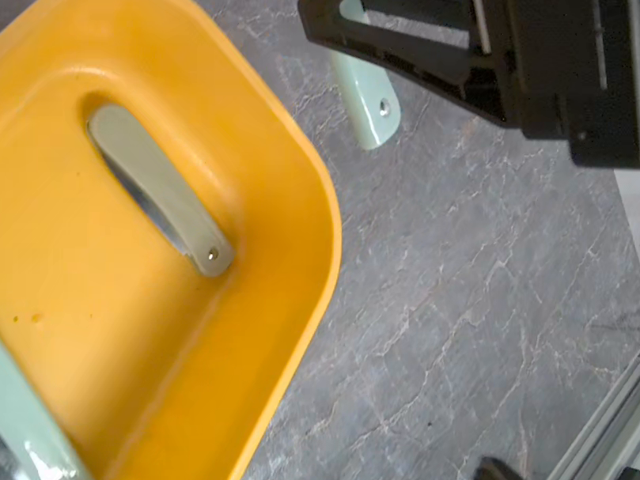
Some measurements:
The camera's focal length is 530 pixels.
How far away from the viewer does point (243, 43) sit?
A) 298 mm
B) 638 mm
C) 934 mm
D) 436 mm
A
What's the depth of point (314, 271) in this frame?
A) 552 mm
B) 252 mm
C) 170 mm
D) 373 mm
B
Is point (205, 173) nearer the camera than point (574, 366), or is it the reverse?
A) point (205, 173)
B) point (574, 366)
A
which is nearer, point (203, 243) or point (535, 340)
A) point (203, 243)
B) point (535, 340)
A
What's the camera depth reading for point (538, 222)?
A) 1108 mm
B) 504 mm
B
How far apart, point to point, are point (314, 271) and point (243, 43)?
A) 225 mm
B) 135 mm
B
